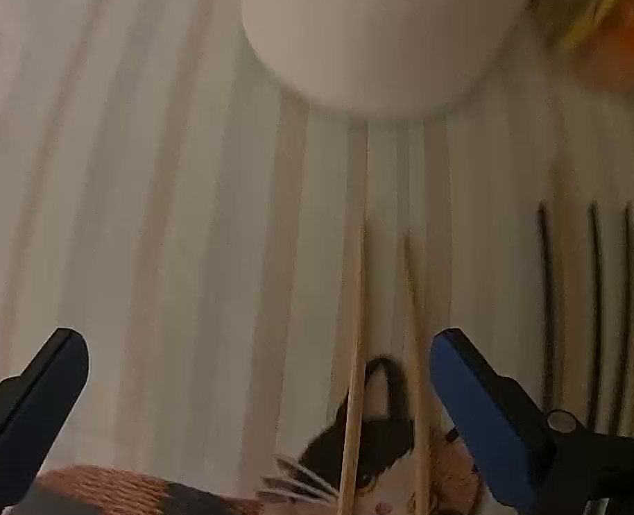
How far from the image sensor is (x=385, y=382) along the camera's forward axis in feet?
0.64

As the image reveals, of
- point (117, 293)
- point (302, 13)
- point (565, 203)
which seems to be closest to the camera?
point (302, 13)

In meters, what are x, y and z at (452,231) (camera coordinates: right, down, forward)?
(0.070, -0.012, 0.212)

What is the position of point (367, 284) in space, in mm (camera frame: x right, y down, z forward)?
(24, 13, 203)

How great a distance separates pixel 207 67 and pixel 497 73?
0.18 meters

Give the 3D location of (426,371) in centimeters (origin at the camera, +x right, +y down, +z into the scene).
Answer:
(5.4, 5.6, 19.7)

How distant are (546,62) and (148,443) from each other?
33.3 centimetres

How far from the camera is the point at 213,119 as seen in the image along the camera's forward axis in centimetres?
20.9

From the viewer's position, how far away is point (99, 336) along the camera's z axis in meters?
0.18

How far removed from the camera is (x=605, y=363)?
0.21 m

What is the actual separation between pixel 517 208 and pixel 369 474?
159mm

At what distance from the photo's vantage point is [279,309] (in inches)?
7.76

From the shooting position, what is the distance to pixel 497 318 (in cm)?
20.8

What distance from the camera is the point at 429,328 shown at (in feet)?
0.67

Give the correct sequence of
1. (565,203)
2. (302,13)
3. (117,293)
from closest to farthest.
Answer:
(302,13) < (117,293) < (565,203)

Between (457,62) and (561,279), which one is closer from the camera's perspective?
(457,62)

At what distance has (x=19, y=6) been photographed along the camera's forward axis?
0.684 feet

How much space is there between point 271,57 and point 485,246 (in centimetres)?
15.0

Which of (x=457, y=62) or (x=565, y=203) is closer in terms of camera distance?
(x=457, y=62)

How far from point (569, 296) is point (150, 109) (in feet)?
0.84

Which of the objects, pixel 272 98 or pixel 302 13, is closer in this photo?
pixel 302 13

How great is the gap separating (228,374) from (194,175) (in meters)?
0.10

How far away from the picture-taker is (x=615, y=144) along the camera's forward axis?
0.783 feet
